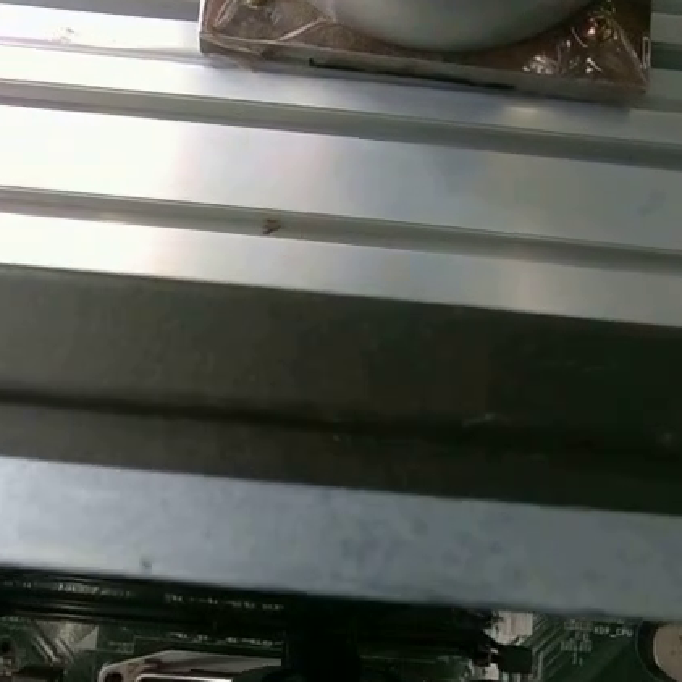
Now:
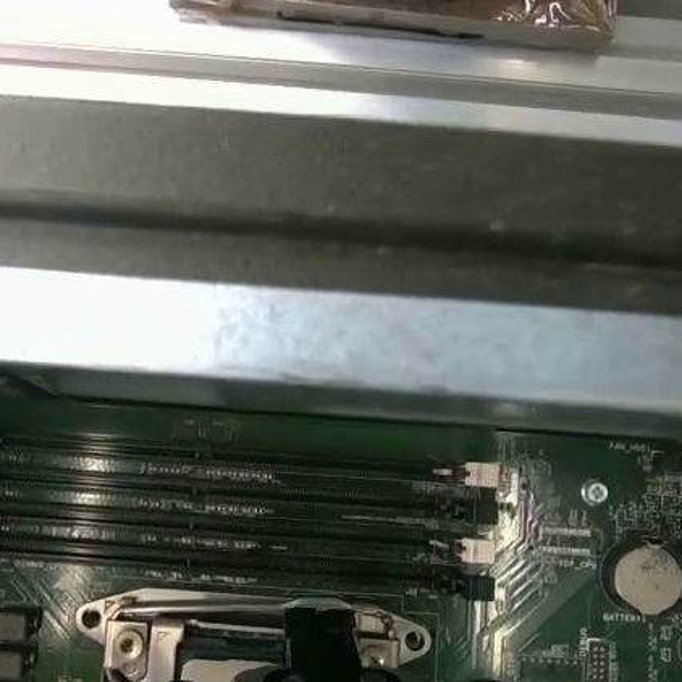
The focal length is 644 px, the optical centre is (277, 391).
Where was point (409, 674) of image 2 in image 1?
out of view
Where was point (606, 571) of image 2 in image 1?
[643, 640]
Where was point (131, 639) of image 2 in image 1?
out of view
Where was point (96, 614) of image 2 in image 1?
[118, 676]
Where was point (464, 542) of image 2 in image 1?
[501, 613]
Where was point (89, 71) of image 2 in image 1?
[119, 115]
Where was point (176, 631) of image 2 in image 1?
out of view
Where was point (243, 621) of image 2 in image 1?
out of view
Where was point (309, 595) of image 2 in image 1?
hidden
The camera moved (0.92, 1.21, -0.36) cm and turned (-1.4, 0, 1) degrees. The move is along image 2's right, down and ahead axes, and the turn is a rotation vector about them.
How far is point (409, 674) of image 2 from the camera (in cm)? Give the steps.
Match in image 1: out of view, so can't triangulate
Estimated depth ≈ 18.4 cm
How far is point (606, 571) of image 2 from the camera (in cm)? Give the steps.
Match in image 1: (643, 640)
Lens distortion: small
Without the rotation = (643, 640) rotated by (1.4, 0, -1) degrees = (644, 616)
Disparity in y = 616 - 571 = 45 px
Pixels from centre = 616 - 391 = 225 px
Depth = (focal length · move down - pixels from centre · move ahead) / disparity = (644 · 1.21 - 225 · (-0.36)) / 45 = (779.24 - (-81)) / 45 = 860.24 / 45 = 19.1 cm
